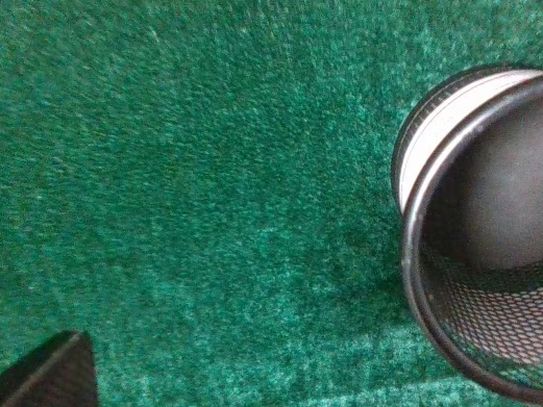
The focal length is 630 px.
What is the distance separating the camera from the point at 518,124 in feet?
0.77

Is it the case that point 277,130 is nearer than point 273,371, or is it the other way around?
point 277,130

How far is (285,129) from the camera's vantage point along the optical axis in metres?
0.25

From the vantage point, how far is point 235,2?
242 millimetres

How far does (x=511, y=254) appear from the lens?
0.25m

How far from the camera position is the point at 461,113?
0.18 m

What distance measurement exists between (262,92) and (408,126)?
5.8cm

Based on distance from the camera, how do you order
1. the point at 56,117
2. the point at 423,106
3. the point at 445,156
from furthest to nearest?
the point at 56,117
the point at 423,106
the point at 445,156

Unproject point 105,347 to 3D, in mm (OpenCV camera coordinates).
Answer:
(-74, 64, 286)

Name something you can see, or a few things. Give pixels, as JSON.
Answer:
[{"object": "black mesh cup", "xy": [512, 225]}]

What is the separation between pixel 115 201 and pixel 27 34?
0.07 meters

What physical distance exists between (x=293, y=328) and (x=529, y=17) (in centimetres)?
15.4

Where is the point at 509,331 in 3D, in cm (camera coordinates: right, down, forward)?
(7.6, 4.1, 20.0)

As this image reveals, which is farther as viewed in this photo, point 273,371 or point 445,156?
point 273,371

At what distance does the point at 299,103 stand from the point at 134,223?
3.39 inches

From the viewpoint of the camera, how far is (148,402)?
0.29 meters

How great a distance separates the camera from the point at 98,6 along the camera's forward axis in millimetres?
249

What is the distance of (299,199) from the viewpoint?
10.12 inches
